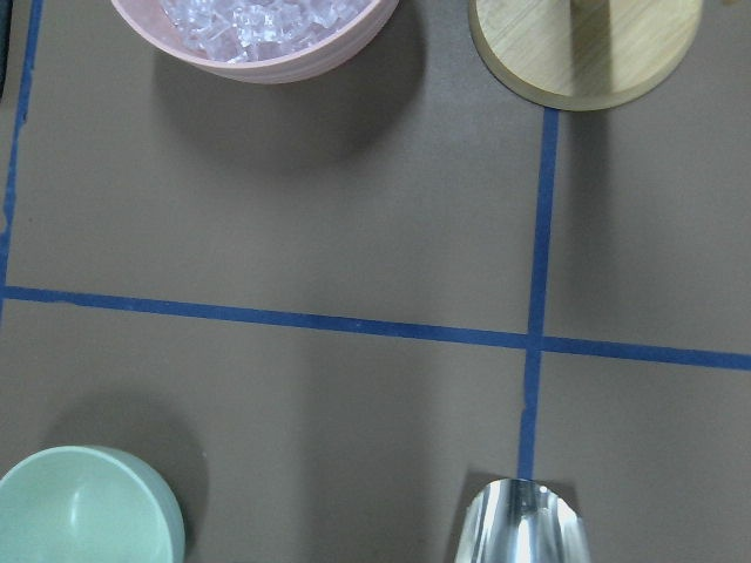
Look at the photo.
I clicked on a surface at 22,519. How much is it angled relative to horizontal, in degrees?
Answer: 67
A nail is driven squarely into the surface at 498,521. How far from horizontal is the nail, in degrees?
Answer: 73
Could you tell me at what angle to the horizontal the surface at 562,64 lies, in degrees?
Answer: 3
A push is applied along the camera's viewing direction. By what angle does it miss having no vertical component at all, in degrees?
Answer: 81
